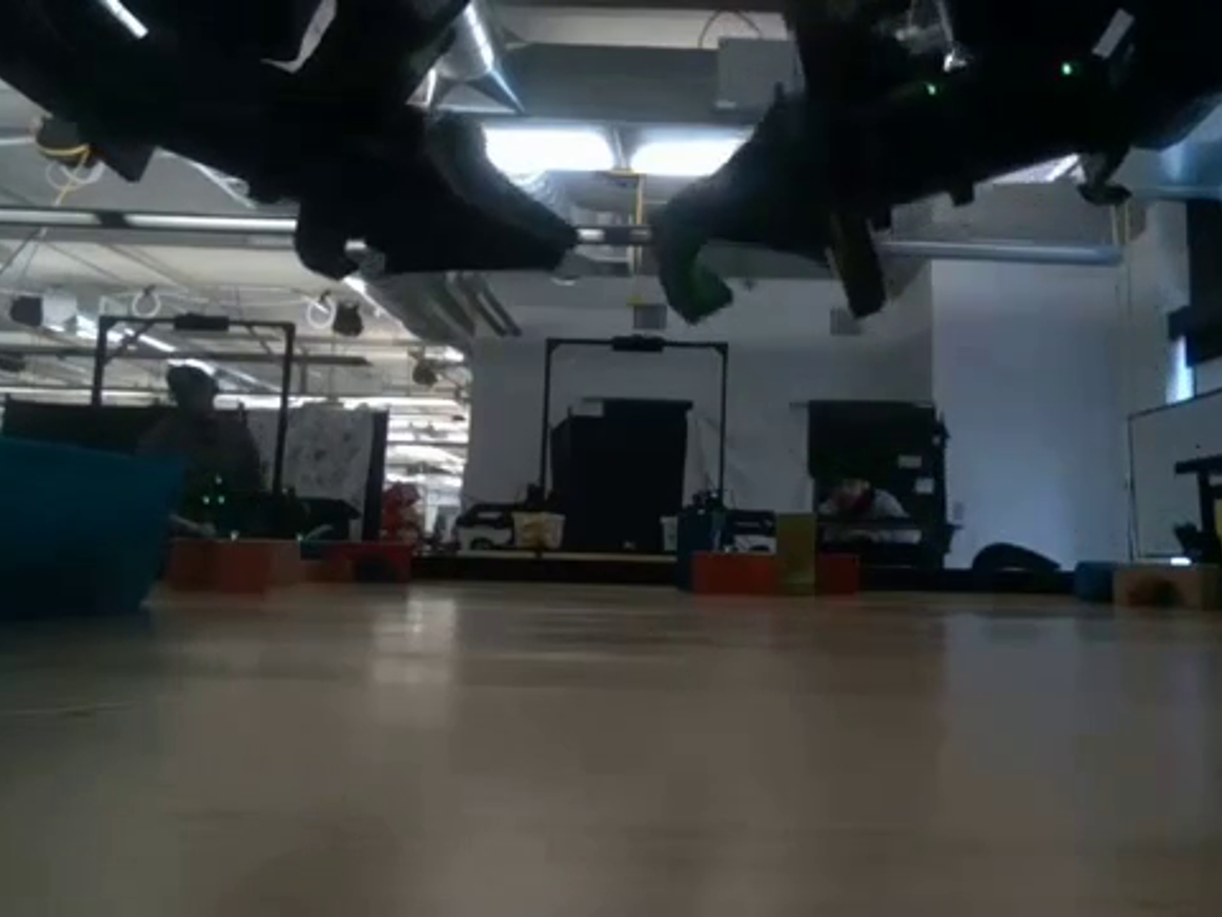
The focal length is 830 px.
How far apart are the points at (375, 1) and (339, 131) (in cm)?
7.9
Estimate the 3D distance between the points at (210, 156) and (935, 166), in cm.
33.8
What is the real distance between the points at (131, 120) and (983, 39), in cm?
40.1
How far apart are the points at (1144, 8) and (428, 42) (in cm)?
32.3
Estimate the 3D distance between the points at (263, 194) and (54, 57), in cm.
10.0
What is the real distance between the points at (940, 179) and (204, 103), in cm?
33.8
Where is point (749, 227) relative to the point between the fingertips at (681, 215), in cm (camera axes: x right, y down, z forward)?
3.5, 0.8, -0.7
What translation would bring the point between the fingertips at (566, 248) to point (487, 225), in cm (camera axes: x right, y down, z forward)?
-3.0, -0.1, -3.8
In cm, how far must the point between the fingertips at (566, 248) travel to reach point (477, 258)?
5.0
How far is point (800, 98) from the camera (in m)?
0.391
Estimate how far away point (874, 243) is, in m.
0.460
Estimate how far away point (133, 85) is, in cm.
36.6
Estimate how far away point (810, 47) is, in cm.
33.1
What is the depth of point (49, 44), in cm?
36.8
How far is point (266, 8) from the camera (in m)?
0.386
